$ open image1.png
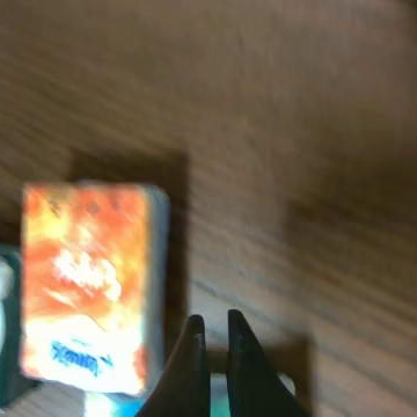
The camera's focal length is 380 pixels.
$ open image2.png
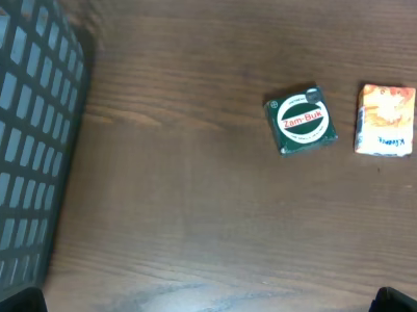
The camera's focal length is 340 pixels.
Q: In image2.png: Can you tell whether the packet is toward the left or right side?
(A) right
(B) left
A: A
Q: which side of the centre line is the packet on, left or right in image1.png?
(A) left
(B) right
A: A
